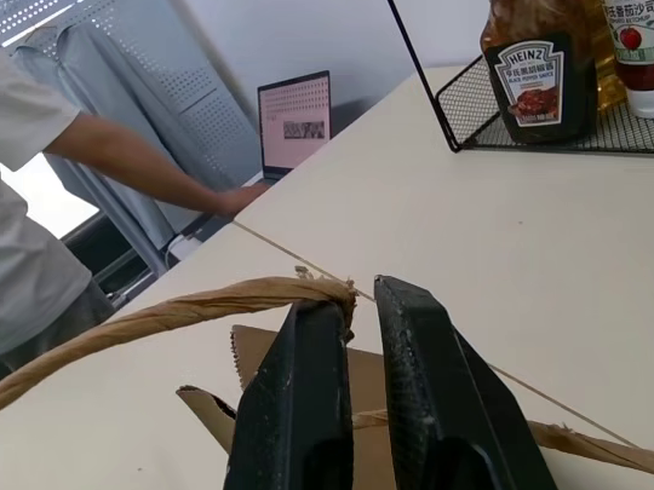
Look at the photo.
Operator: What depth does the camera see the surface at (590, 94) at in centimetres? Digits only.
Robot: 37.8
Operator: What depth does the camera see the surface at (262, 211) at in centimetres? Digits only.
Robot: 64.6
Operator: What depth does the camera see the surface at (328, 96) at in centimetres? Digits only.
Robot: 91.7
